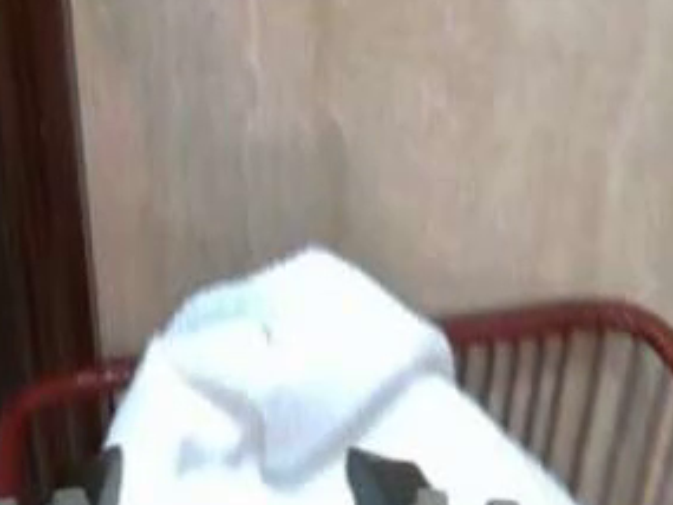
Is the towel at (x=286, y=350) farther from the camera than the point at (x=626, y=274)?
nope
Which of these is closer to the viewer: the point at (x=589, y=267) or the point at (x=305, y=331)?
point at (x=305, y=331)
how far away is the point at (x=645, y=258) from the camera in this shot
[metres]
0.533
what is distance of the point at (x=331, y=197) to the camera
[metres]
0.504
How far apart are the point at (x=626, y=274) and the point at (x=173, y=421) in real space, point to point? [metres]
0.320
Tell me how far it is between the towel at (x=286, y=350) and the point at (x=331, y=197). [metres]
0.149
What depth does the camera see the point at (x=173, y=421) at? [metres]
0.359
